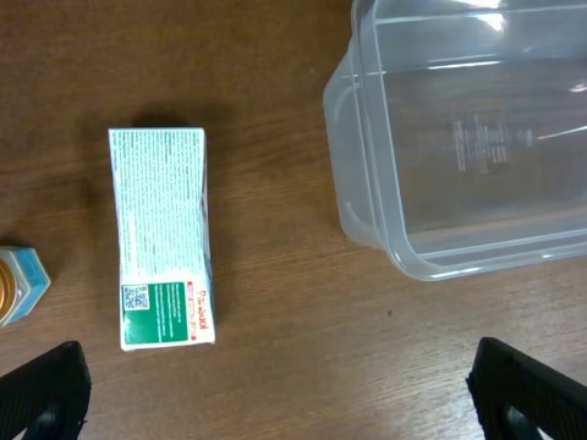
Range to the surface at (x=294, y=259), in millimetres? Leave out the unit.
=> 257
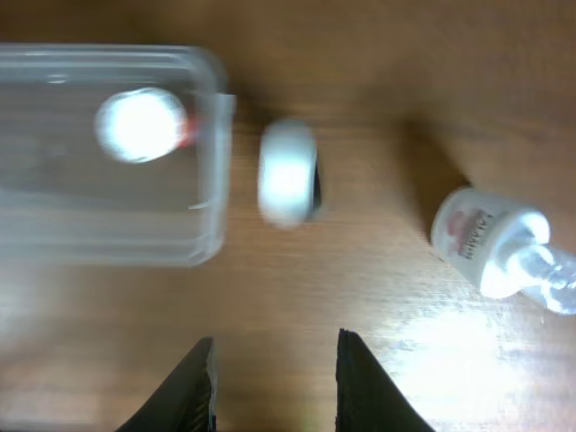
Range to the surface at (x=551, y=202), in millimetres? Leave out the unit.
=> 339
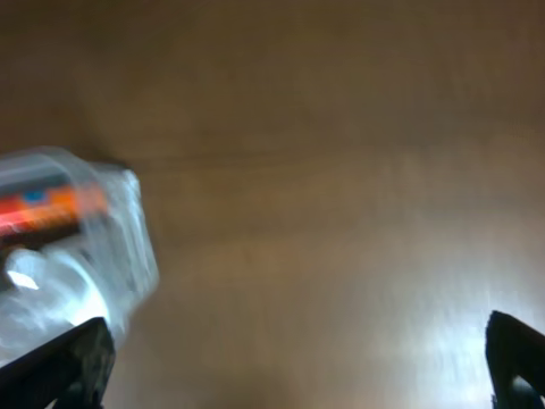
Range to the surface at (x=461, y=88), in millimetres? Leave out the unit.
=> 301
